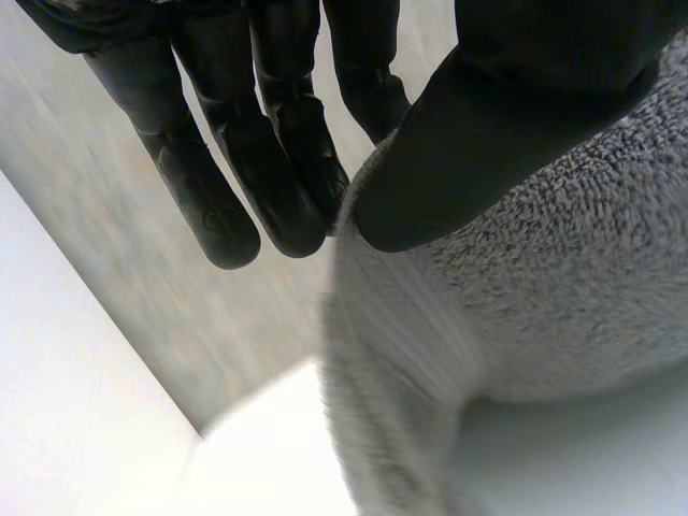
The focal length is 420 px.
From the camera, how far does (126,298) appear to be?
2.219 ft

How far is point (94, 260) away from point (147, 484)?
0.35m

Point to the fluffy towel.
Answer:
(559,278)

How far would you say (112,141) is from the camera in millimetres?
647

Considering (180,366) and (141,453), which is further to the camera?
(180,366)

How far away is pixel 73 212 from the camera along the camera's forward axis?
2.133 feet

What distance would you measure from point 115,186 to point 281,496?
0.51m

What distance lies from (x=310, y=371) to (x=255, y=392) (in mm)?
112

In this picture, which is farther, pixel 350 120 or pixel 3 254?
pixel 350 120

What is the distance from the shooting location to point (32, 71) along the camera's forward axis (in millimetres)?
616

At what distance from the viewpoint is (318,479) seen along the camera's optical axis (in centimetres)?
43.1

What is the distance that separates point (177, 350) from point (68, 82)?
1.460ft

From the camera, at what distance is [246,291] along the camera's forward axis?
2.307ft

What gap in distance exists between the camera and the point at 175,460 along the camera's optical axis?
591mm

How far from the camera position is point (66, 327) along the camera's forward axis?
553 mm

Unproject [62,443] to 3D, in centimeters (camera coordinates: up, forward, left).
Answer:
(-18.9, 43.5, 29.3)

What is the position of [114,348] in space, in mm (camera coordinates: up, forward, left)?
(-130, 626, 344)

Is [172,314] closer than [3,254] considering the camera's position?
No
